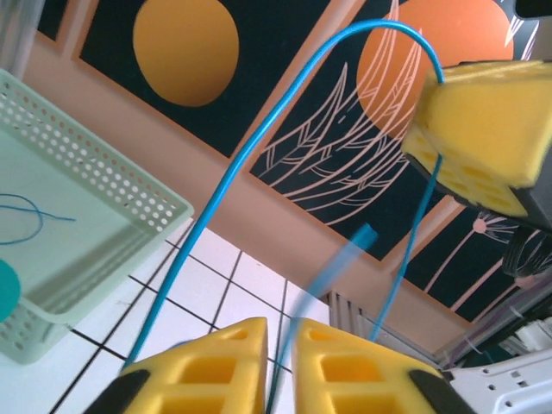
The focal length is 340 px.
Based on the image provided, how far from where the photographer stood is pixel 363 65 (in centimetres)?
53.2

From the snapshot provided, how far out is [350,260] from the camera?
0.67 metres

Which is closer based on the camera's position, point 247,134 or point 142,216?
point 142,216

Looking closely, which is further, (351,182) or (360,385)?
(351,182)

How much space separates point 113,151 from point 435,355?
0.74 metres

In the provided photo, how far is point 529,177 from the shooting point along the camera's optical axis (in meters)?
0.10

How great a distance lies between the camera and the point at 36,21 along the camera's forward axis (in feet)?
1.83

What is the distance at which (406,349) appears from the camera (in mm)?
692

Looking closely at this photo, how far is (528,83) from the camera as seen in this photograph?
0.10 meters

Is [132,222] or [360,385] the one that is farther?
[132,222]

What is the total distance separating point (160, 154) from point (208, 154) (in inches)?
3.55

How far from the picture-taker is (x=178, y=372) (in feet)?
0.21

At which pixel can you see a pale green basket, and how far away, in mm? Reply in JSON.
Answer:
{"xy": [129, 185], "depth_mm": 483}

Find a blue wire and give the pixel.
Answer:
(37, 212)

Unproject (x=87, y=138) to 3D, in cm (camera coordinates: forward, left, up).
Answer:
(47.1, 26.0, 9.8)

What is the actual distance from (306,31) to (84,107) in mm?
412

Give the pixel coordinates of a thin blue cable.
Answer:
(259, 138)

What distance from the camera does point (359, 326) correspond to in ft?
2.15

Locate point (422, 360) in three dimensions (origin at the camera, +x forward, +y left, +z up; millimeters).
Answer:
(695, -304, -310)

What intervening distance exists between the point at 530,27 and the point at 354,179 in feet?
1.08
